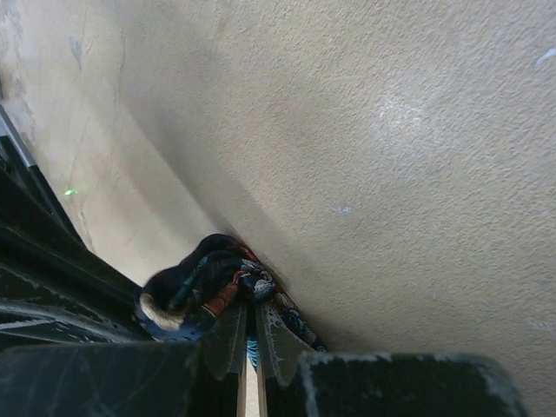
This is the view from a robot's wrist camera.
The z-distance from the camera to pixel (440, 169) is 88 mm.
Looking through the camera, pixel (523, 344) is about 88 mm away.
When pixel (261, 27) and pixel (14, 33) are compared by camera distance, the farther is pixel (14, 33).
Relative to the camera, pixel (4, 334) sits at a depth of 124 mm.
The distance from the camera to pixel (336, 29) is 96 mm.
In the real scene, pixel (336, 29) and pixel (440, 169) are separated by 43 mm, point to point.
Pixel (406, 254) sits 102 mm from the camera.
